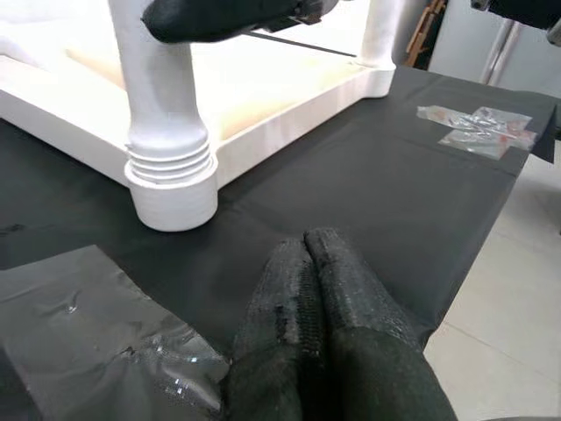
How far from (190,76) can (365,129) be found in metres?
0.24

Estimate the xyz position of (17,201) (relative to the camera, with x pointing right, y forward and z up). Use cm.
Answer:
(-18.7, 25.0, 0.6)

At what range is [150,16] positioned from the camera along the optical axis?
0.16m

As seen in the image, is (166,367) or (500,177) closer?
(166,367)

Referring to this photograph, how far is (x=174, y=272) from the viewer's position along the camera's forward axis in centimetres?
20.7

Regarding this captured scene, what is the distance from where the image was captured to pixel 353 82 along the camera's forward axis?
1.408 ft

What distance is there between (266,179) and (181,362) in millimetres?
169

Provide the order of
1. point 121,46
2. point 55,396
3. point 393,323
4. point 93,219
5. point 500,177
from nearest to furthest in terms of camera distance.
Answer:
point 393,323 < point 55,396 < point 121,46 < point 93,219 < point 500,177

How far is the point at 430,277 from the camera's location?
0.22 m

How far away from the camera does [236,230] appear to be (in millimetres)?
242

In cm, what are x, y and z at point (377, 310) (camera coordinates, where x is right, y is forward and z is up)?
(1.8, 6.4, -1.8)

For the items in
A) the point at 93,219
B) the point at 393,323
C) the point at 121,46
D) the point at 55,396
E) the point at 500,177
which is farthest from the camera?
the point at 500,177

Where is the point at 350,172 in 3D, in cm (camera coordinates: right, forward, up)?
(6.2, 31.7, 3.4)

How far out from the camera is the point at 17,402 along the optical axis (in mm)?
142

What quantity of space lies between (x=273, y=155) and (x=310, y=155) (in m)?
0.04

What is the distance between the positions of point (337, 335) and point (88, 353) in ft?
0.48

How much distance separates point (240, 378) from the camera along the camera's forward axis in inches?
2.36

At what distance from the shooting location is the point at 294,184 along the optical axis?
29.4cm

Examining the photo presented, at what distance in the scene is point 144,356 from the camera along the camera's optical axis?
6.36 inches

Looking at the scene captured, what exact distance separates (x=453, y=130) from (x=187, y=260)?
348mm

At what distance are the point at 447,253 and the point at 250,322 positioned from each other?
8.11 inches

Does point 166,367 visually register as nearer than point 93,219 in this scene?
Yes

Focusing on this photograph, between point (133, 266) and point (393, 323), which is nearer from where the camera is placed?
point (393, 323)
